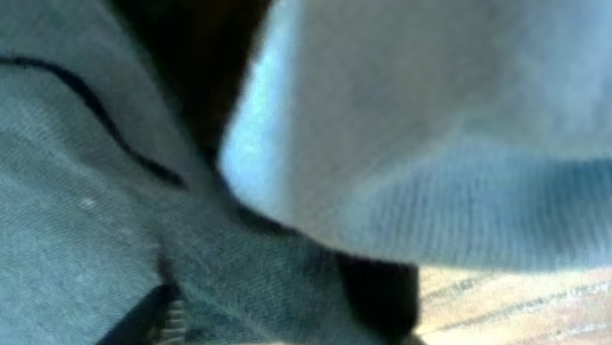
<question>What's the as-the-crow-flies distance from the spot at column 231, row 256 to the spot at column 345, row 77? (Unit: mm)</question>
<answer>roughly 46 mm</answer>
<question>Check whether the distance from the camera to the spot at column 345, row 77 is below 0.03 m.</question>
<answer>no</answer>
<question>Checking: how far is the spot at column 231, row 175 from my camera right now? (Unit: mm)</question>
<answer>roughly 73 mm</answer>
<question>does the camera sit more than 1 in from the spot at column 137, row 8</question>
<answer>yes</answer>
